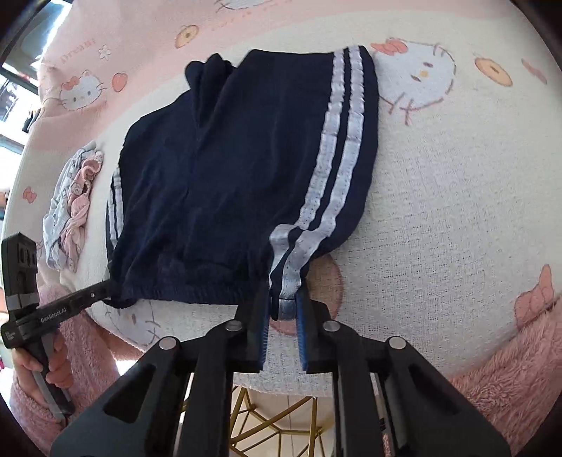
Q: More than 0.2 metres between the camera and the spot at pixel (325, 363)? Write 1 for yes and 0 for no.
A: 0
